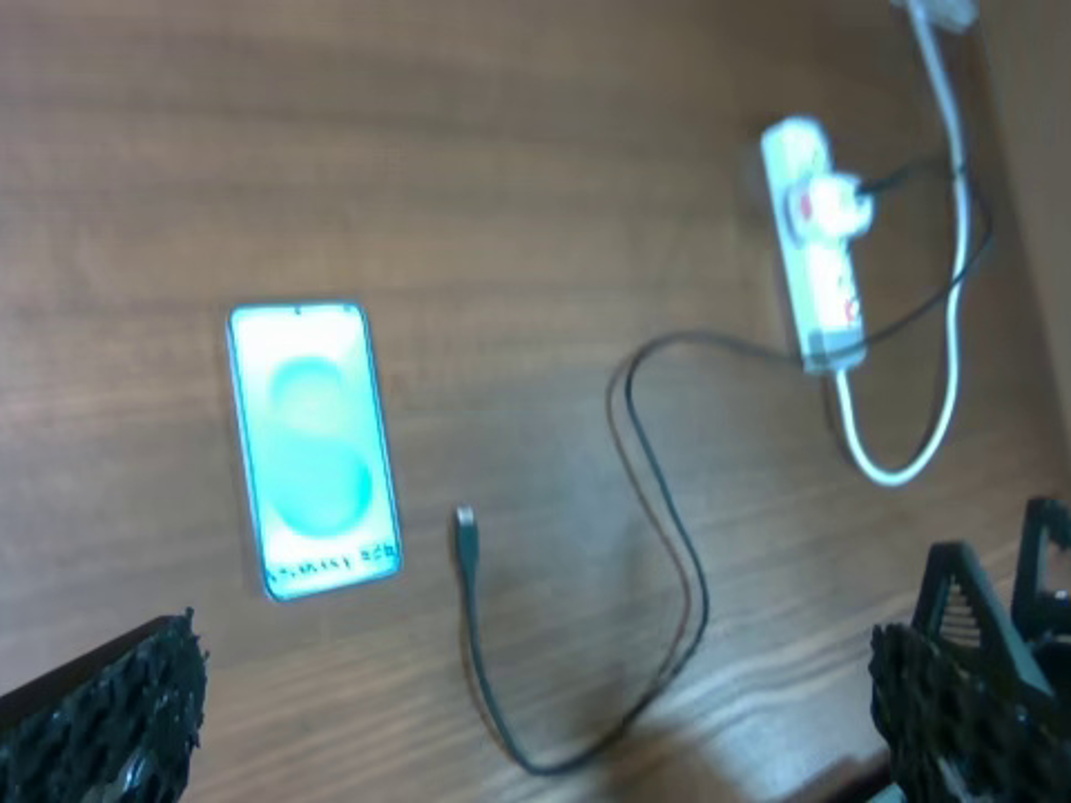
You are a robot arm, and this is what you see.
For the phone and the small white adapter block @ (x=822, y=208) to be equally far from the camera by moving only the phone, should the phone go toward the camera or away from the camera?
away from the camera

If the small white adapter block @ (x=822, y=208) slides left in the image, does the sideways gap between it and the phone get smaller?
yes

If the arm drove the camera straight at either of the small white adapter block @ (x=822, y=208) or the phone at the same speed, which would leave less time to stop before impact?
the phone

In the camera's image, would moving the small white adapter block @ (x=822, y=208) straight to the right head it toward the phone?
no

